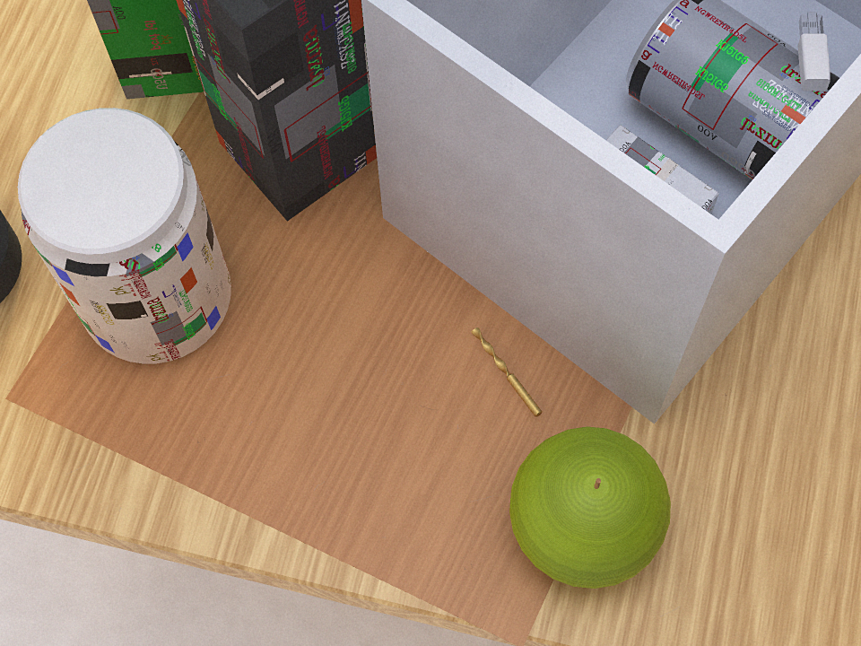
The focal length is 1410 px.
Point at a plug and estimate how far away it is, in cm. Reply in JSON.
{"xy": [813, 53], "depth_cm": 77.2}
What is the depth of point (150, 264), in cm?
69.0
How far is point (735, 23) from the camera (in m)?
0.797
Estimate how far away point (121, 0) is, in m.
0.779
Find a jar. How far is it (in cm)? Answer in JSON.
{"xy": [126, 233], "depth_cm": 67.4}
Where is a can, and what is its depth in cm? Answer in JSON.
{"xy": [722, 82], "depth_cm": 78.7}
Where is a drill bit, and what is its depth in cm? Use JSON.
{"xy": [509, 375], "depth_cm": 79.2}
